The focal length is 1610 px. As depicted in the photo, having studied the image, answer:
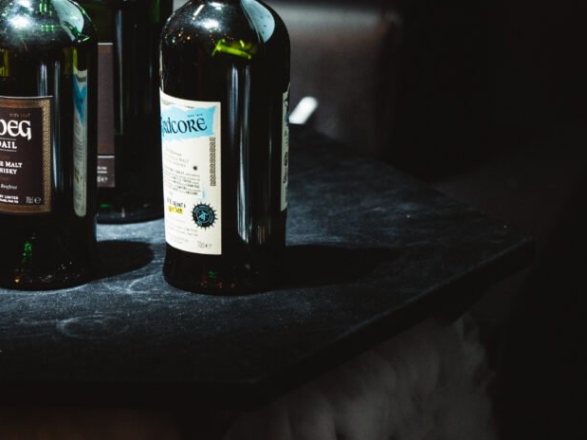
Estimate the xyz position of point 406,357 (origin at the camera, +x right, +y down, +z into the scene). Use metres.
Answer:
(0.08, 0.10, 1.20)

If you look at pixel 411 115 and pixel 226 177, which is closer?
pixel 226 177

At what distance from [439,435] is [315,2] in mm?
833

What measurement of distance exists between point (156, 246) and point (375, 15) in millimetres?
773

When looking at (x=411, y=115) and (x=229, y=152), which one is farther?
(x=411, y=115)

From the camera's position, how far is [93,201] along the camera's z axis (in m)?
1.15

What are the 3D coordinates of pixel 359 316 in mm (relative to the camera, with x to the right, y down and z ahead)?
(44, 65, 1106)

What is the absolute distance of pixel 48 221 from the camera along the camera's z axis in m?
1.12

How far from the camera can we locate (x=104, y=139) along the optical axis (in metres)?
1.24

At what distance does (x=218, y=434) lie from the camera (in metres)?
1.07

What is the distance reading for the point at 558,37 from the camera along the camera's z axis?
225cm

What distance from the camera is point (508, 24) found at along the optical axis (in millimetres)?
2265

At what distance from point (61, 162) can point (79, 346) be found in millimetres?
139

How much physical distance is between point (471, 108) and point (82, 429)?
1155 mm

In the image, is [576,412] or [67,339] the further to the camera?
[576,412]

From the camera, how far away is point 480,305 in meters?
1.73

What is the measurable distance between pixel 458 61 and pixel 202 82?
40.0 inches

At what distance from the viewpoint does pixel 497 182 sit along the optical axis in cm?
199

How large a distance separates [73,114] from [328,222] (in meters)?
0.28

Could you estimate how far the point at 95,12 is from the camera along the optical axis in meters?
1.22

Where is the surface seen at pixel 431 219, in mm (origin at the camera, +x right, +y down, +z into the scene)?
(110, -1, 1315)
